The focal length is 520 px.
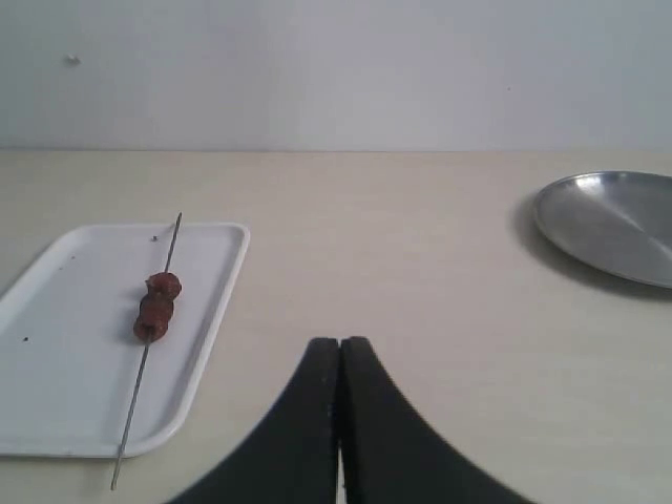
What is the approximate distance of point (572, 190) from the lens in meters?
0.531

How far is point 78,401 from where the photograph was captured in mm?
348

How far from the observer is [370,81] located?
2.047 ft

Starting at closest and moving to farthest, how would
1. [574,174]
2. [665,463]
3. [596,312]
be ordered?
[665,463]
[596,312]
[574,174]

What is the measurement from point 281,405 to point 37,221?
572 millimetres

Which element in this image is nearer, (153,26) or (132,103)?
(153,26)

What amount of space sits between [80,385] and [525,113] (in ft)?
1.773

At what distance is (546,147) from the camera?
0.643m

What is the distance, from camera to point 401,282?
1.446ft

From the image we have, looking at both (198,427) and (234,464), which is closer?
(234,464)

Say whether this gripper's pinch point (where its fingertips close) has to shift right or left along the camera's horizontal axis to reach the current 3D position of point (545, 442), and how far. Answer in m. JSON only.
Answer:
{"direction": "right", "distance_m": 0.122}

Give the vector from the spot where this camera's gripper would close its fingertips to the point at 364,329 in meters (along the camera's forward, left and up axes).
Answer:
(0.274, -0.022, -0.040)

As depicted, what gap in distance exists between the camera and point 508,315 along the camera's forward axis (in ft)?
1.311

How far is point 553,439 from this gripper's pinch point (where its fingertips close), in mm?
243

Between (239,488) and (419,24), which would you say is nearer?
(239,488)

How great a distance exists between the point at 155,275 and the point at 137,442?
0.473 ft

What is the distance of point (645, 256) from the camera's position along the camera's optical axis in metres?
0.450

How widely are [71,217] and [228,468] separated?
0.569 meters

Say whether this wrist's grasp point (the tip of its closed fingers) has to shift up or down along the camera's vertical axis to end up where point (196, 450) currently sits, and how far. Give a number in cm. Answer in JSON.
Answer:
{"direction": "down", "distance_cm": 9.7}

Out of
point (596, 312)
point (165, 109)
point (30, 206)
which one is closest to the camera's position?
point (596, 312)

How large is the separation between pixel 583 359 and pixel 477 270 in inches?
4.59

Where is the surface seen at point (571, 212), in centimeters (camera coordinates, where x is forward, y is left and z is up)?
(50.9, -23.2, 1.9)

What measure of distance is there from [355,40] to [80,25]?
0.340 m

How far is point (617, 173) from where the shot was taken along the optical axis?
533mm

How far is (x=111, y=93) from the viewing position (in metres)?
0.685

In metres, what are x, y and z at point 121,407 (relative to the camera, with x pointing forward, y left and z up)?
(0.341, 0.139, -0.115)

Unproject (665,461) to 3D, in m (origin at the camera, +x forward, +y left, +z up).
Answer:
(0.291, -0.185, -0.128)
